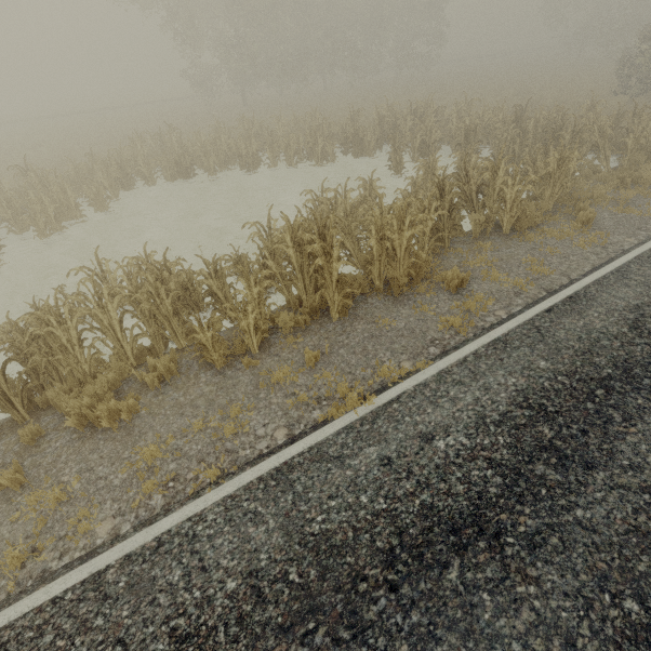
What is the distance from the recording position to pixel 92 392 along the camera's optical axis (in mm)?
5570

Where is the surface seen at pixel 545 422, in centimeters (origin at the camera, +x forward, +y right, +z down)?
(453, 288, 126)

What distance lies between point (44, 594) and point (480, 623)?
431cm

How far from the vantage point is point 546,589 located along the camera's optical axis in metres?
3.19

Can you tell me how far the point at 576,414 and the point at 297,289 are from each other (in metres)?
4.88

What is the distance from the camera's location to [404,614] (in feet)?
10.3

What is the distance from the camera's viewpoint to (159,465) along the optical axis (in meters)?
4.80

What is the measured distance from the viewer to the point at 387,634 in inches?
120

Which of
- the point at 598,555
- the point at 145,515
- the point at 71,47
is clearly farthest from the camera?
the point at 71,47

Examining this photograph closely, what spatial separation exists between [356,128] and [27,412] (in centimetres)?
1630

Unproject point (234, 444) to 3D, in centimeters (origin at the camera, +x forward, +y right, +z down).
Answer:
(494, -130, 170)

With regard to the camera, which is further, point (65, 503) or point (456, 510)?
point (65, 503)

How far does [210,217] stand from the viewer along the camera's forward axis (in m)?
14.1

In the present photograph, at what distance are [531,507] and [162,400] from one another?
533cm

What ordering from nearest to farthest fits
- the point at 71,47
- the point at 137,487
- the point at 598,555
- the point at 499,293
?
the point at 598,555 < the point at 137,487 < the point at 499,293 < the point at 71,47

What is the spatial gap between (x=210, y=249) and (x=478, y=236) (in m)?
8.43

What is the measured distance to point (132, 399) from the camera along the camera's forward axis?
5430mm

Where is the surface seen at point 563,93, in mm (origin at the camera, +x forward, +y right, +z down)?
(23707, 16408, -15971)

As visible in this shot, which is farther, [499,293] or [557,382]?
[499,293]

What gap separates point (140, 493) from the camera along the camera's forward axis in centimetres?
438

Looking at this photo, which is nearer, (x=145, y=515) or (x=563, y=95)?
(x=145, y=515)
